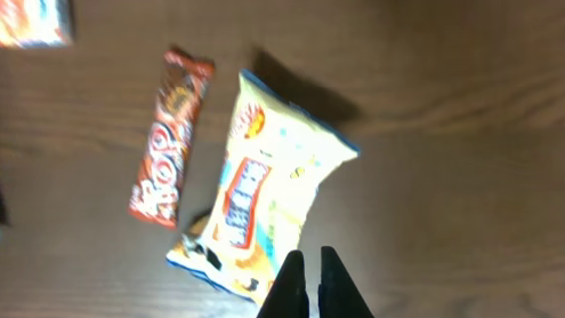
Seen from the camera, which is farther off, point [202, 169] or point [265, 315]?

point [202, 169]

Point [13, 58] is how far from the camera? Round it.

approx. 41 cm

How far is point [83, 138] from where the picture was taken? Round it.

approx. 41 cm

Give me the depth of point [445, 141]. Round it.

approx. 39 cm

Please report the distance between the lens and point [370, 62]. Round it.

approx. 39 cm

